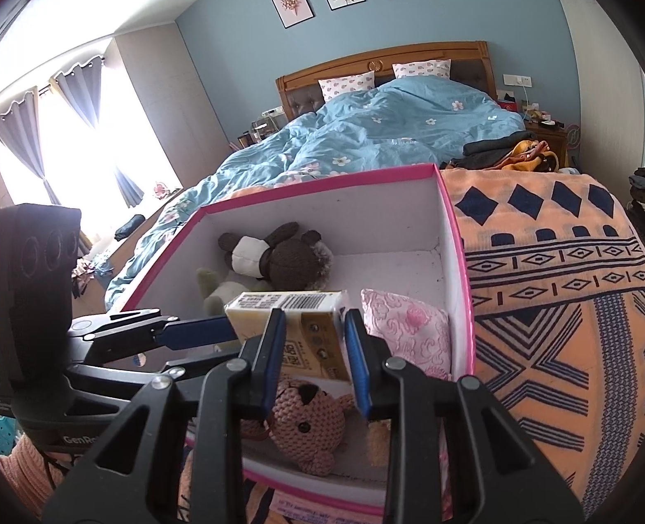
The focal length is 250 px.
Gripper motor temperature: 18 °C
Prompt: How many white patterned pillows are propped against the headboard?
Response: There are two pillows against the headboard.

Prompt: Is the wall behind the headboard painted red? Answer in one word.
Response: No

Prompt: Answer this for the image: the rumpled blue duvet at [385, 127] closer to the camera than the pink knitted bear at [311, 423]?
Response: no

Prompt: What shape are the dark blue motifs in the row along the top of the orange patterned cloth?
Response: Diamonds

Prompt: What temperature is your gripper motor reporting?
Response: 18 °C

